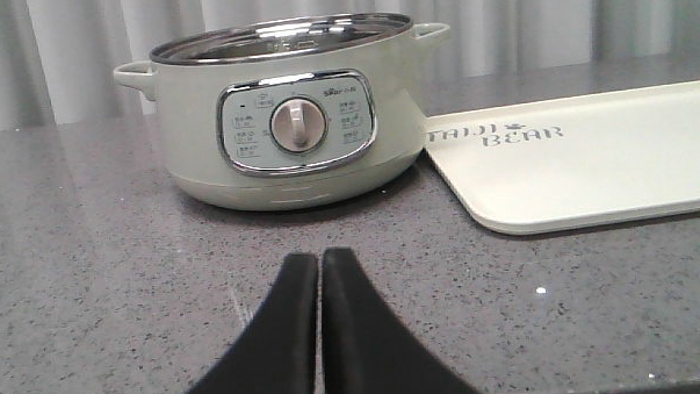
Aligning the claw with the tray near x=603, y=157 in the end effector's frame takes 24.6 cm right and 11.6 cm down.
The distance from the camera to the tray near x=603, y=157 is 48.6 cm.
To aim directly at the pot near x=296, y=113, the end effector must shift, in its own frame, down.
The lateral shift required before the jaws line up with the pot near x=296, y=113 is 0.8 cm left.
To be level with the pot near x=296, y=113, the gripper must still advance 28.3 cm.
